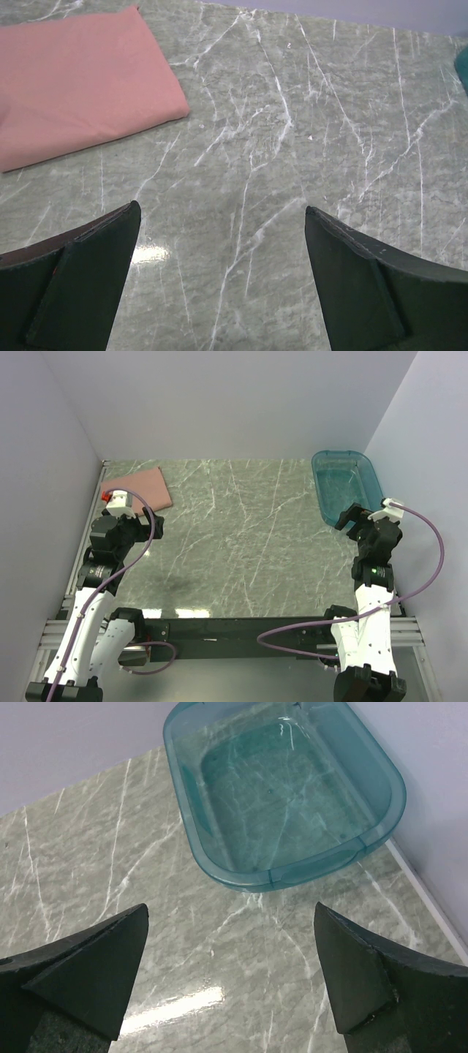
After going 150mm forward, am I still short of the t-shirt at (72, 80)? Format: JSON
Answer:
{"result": true}
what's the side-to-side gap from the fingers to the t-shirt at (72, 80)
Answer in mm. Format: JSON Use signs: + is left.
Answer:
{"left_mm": 218}
